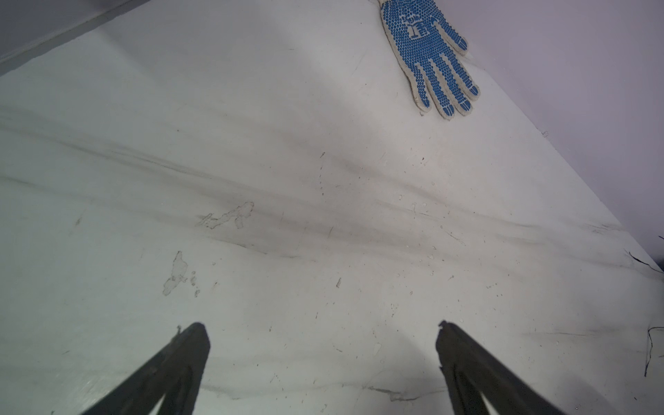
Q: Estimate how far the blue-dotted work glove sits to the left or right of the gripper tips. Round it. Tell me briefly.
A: For the blue-dotted work glove: 13 cm right.
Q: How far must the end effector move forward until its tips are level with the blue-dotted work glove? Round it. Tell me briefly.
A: Looks like 33 cm.
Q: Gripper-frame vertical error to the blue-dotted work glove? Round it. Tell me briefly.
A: Nudge it 14 cm up.
